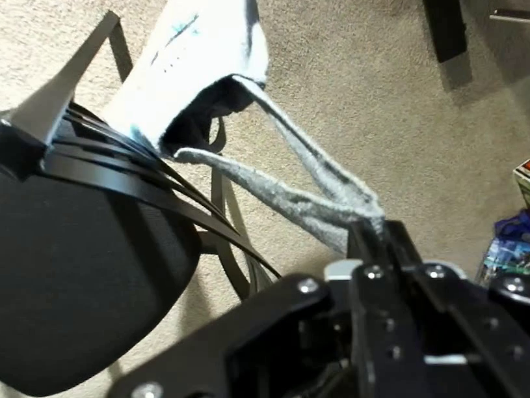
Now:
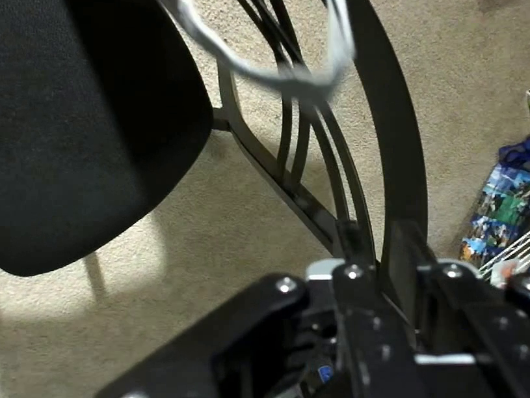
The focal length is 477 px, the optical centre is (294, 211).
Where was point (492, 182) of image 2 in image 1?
[492, 255]
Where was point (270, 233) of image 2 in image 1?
hidden
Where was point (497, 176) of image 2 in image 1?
[496, 249]
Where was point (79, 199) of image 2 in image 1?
[84, 329]
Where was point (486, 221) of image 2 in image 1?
hidden
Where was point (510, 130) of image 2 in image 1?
[503, 205]
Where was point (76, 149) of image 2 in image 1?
[80, 290]
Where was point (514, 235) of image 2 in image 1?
hidden
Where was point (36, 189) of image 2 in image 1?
[47, 325]
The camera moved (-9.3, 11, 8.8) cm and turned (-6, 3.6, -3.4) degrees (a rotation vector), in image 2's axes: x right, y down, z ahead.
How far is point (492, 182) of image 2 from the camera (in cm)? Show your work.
Same point in image 1: (492, 255)
Lens distortion: small
Corrected for the turn = (492, 255) rotated by (6, -3.6, 3.4) degrees = (455, 215)
Parallax in x = 455 − 492 = -37 px
Pixels from centre = 455 − 294 = 161 px
Depth = (focal length × move right − pixels from centre × move ahead) / parallax = (477 × (-9.3) − 161 × 8.8) / (-37) = (-4436.1 − 1416.8) / (-37) = -5852.9 / (-37) = 158.2 cm
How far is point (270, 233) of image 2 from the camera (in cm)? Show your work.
Same point in image 1: hidden, so can't triangulate
Estimated depth ≈ 146.6 cm
